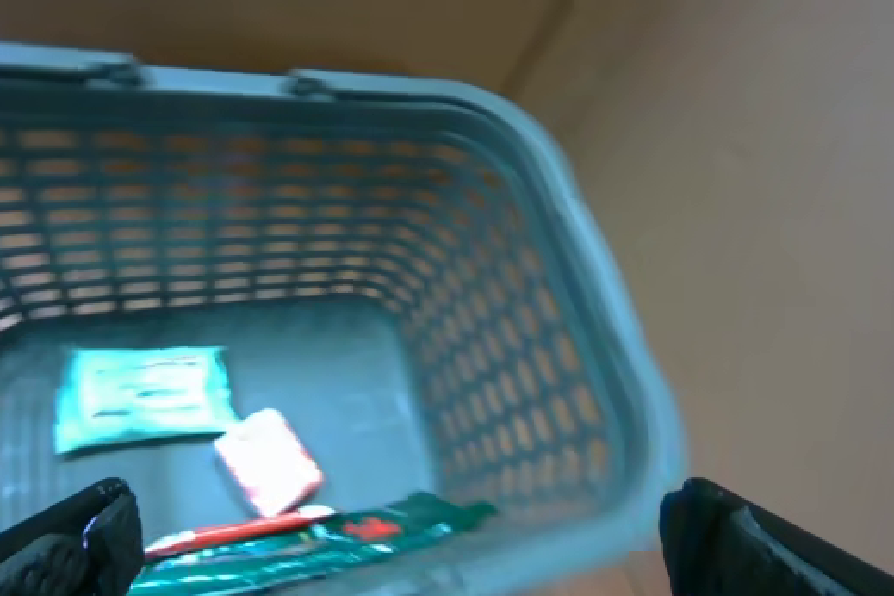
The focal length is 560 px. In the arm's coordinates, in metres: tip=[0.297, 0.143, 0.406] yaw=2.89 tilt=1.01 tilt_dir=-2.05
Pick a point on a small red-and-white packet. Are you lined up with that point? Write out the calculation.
Small red-and-white packet: at (267, 462)
Going straight down, the gripper lands at: (246, 588)
Error right in the picture ≈ 0.014 m
Error up in the picture ≈ 0.095 m
Picture right, in the arm's axes = (cos(yaw), sin(yaw)) = (cos(2.89), sin(2.89)) = (-0.969, 0.249)
Picture up, in the arm's axes = (-sin(yaw), cos(yaw)) = (-0.249, -0.969)
Move = error right × picture right + error up × picture up = 0.014 × (-0.969, 0.249) + 0.095 × (-0.249, -0.969) = (-0.037, -0.089) m
Goal = tip + move = (0.297, 0.143) + (-0.037, -0.089) = (0.260, 0.054) m
Distance to move = √((-0.037)² + (-0.089)²) = 0.096 m
Lined up (within 0.02 m)? 0.096 ≥ 0.02, so no
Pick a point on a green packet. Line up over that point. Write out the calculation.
Green packet: at (142, 397)
Going straight down, the gripper lands at: (246, 588)
Error right in the picture ≈ -0.088 m
Error up in the picture ≈ 0.135 m
Picture right, in the arm's axes = (cos(yaw), sin(yaw)) = (cos(2.89), sin(2.89)) = (-0.969, 0.249)
Picture up, in the arm's axes = (-sin(yaw), cos(yaw)) = (-0.249, -0.969)
Move = error right × picture right + error up × picture up = -0.088 × (-0.969, 0.249) + 0.135 × (-0.249, -0.969) = (0.052, -0.153) m
Goal = tip + move = (0.297, 0.143) + (0.052, -0.153) = (0.349, -0.010) m
Distance to move = √(0.052² + (-0.153)²) = 0.162 m
Lined up already (within 0.02 m)? 0.162 ≥ 0.02, so no
